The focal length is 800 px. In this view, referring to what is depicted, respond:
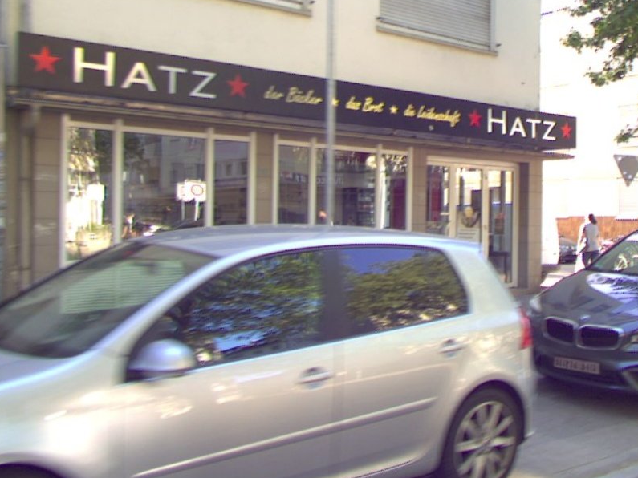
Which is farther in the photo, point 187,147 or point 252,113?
point 187,147

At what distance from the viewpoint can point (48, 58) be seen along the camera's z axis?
958cm

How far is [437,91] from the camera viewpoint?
1357cm

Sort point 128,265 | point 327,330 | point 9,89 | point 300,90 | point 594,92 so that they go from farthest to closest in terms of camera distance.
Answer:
point 594,92 > point 300,90 > point 9,89 > point 327,330 > point 128,265

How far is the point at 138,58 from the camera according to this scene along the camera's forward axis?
1019 cm

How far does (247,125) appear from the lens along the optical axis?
11326mm

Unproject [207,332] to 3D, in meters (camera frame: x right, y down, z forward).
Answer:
(-0.67, 0.55, 4.96)

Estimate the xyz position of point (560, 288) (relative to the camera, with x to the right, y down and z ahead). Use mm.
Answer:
(2203, 436, 7087)

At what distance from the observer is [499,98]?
47.6 feet

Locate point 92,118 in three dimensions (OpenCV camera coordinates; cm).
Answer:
(-282, -147, 1033)

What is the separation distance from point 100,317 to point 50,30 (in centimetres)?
737

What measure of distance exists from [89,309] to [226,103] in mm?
7100

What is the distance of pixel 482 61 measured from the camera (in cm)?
1420

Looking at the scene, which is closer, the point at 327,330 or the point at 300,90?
the point at 327,330

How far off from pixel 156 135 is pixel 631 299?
777 cm

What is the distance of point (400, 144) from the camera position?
13.1 metres

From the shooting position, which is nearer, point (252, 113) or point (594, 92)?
point (252, 113)

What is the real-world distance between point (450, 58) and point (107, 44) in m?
6.23

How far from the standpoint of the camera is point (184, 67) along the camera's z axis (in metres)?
10.5

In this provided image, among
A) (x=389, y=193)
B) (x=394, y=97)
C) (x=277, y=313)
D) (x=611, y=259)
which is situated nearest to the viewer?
(x=277, y=313)

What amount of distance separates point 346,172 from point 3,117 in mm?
10536

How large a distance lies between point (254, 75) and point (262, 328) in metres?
6.96

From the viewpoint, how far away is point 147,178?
1660 cm
